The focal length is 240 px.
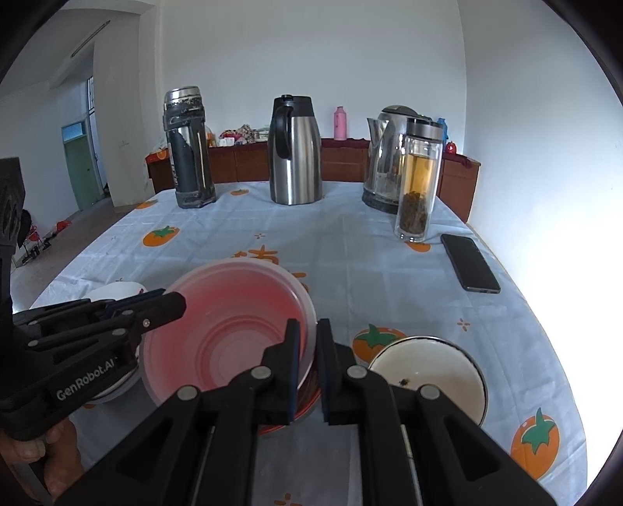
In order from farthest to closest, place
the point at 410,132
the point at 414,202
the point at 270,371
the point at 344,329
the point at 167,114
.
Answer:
1. the point at 167,114
2. the point at 414,202
3. the point at 410,132
4. the point at 344,329
5. the point at 270,371

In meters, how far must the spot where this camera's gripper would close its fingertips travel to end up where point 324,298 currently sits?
0.163

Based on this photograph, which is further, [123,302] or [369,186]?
[369,186]

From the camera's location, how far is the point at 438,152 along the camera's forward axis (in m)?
0.311

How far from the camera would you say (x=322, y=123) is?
2.149 metres

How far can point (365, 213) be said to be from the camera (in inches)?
19.63

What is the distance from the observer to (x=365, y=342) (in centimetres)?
23.5

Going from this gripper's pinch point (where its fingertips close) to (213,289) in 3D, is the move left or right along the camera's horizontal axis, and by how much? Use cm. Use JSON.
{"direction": "left", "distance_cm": 6.8}

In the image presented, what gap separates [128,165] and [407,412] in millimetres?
4017

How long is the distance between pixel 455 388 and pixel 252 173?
2.343 m

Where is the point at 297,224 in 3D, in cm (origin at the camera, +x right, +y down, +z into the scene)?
(-1.3, -8.2, 45.9)

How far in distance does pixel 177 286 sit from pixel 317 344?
11.0cm

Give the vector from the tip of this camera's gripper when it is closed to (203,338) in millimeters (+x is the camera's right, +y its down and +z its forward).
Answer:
(-78, 18, 35)

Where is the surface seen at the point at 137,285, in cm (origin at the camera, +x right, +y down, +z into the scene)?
(-21.1, 2.4, 24.9)

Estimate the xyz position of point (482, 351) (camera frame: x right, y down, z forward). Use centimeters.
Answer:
(20.4, 9.7, 20.5)

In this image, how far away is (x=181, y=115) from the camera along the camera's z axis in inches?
17.08

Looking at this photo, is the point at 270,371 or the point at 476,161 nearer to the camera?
the point at 270,371

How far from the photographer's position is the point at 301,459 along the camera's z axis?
0.140 meters

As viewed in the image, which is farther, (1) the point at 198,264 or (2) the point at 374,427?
(1) the point at 198,264

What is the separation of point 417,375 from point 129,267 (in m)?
0.472

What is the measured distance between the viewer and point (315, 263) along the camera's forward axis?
0.350 meters

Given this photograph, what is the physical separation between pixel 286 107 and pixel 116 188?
4023 mm

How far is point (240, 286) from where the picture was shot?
0.549 ft

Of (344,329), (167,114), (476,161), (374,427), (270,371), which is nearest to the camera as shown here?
(374,427)

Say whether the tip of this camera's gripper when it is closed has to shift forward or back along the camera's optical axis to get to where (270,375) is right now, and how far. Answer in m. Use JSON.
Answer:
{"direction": "back", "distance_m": 0.053}

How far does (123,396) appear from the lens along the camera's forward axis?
166mm

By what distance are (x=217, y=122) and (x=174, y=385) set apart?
2896 millimetres
